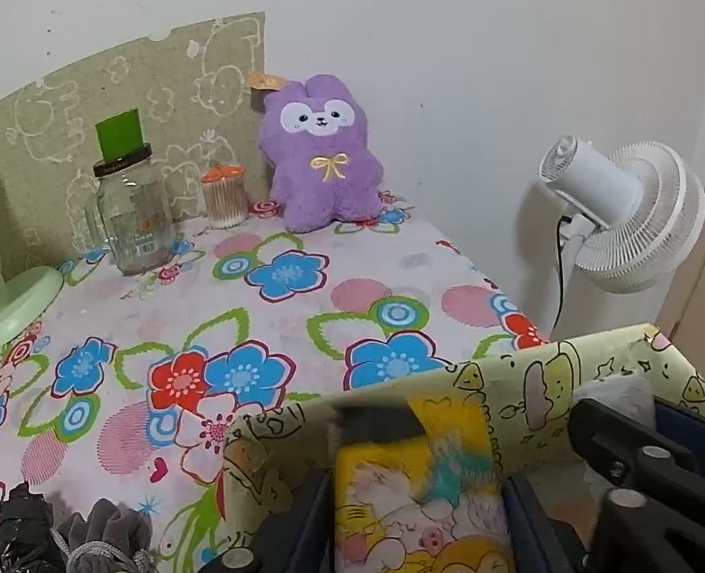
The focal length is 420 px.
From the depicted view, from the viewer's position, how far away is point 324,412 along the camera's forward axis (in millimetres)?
133

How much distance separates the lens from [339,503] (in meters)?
0.09

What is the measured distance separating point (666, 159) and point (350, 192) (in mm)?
503

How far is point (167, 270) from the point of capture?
0.45 m

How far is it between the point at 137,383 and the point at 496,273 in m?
0.70

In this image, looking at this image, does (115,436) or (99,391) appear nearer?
(115,436)

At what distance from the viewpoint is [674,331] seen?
0.96m

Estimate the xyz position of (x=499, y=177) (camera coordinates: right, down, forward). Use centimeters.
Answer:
(25.3, -20.4, 69.6)

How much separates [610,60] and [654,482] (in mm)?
843

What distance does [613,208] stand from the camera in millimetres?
556

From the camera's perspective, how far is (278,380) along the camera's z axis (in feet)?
0.94

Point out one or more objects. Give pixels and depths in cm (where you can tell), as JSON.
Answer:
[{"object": "cotton-swab tub", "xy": [222, 196], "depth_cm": 50.4}, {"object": "grey drawstring pouch", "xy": [99, 542], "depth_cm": 14.9}, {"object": "pale yellow cartoon-print box", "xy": [546, 401], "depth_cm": 15.8}, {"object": "purple plush animal", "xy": [325, 155], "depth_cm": 47.0}, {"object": "glass jar", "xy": [133, 218]}, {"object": "flowered tablecloth", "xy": [276, 305], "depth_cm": 36.5}]

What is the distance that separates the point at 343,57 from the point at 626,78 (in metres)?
0.56

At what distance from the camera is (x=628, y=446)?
0.08 meters

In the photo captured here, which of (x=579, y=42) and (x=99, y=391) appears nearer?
(x=99, y=391)

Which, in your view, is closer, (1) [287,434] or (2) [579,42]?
(1) [287,434]

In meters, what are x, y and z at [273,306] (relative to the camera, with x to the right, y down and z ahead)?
(-0.070, 0.016, 0.363)

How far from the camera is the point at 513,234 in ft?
2.53
